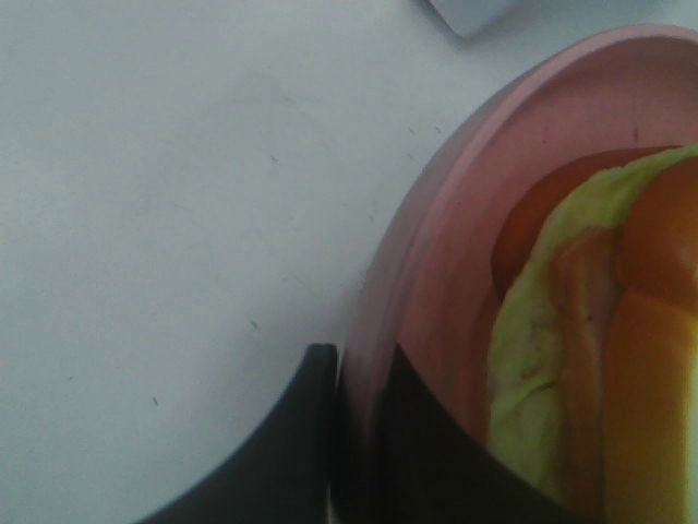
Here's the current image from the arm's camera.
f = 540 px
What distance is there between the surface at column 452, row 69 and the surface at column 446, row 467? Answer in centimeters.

27.6 centimetres

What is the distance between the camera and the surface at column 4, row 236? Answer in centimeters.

23.1 centimetres

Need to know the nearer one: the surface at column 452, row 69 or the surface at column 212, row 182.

the surface at column 212, row 182

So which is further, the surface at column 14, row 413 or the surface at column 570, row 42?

the surface at column 570, row 42

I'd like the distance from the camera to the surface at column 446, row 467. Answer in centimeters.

7.1 centimetres

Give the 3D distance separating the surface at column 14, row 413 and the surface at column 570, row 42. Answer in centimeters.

35.8 centimetres

